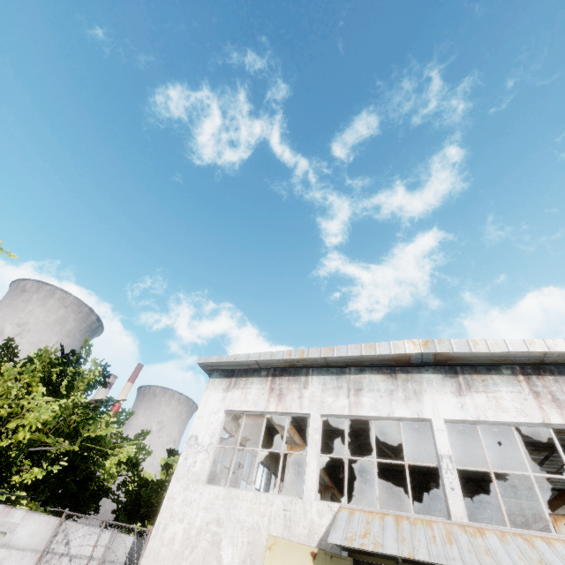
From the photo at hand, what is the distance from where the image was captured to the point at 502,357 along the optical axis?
977 centimetres

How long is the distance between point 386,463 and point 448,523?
14144 mm

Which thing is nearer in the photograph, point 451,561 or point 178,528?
point 451,561

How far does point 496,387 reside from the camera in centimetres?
940

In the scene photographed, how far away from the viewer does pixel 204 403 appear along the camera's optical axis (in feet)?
40.7

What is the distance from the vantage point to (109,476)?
14.1m

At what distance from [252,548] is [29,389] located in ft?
30.2

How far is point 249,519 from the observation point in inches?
348

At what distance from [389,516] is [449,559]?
1900 millimetres

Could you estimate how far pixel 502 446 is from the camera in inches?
572

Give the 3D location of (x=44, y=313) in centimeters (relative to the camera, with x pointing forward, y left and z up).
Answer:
(6788, 5716, -753)

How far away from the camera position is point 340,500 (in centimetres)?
2178

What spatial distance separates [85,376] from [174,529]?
20.9 feet

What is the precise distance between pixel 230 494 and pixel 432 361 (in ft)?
28.0

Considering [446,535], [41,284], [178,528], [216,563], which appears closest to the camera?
[446,535]

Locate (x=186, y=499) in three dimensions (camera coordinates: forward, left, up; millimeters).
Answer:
(9805, 3324, -7522)

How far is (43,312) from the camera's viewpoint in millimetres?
67875

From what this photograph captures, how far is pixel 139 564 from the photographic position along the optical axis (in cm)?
883

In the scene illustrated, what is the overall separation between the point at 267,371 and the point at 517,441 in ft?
28.8

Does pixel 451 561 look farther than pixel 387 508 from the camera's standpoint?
No

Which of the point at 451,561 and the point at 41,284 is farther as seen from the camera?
the point at 41,284

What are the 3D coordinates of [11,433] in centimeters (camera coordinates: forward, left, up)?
(1104, 1061, -588)

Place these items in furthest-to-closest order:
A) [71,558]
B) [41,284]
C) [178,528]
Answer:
[41,284], [71,558], [178,528]
